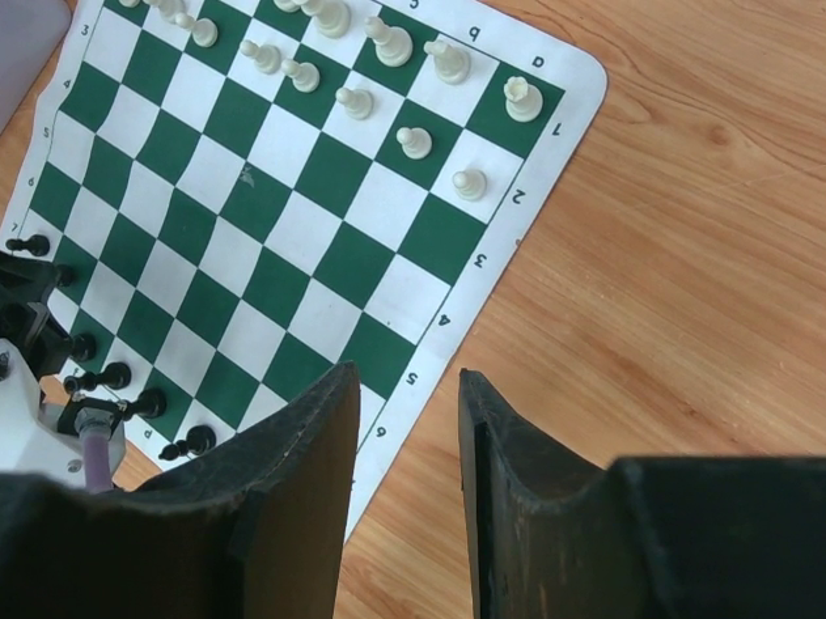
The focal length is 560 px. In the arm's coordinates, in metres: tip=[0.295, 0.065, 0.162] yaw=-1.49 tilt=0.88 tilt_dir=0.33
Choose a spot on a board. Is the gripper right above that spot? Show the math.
Board: at (278, 251)
Where the gripper would land: (503, 336)
Offset right in the image: about -0.133 m
Offset up in the image: about 0.048 m
Image right, in the arm's axes = (cos(yaw), sin(yaw)) = (cos(-1.49), sin(-1.49)) = (0.081, -0.997)
Image up, in the arm's axes = (-sin(yaw), cos(yaw)) = (0.997, 0.081)
Move = offset right * image right + offset up * image up = -0.133 * (0.081, -0.997) + 0.048 * (0.997, 0.081) = (0.037, 0.136) m
Goal = tip + move = (0.295, 0.065) + (0.037, 0.136) = (0.332, 0.201) m
Distance to move = sqrt(0.037^2 + 0.136^2) = 0.141 m
Lined up (within 0.02 m)? 0.141 >= 0.02, so no
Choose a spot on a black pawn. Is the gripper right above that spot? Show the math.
Black pawn: at (113, 378)
Where the gripper would land: (503, 336)
Offset right in the image: about -0.256 m
Offset up in the image: about -0.032 m
Image right, in the arm's axes = (cos(yaw), sin(yaw)) = (cos(-1.49), sin(-1.49)) = (0.081, -0.997)
Image up, in the arm's axes = (-sin(yaw), cos(yaw)) = (0.997, 0.081)
Move = offset right * image right + offset up * image up = -0.256 * (0.081, -0.997) + (-0.032) * (0.997, 0.081) = (-0.053, 0.253) m
Goal = tip + move = (0.295, 0.065) + (-0.053, 0.253) = (0.242, 0.318) m
Distance to move = sqrt((-0.053)^2 + 0.253^2) = 0.258 m
Lined up (within 0.02 m)? 0.258 >= 0.02, so no
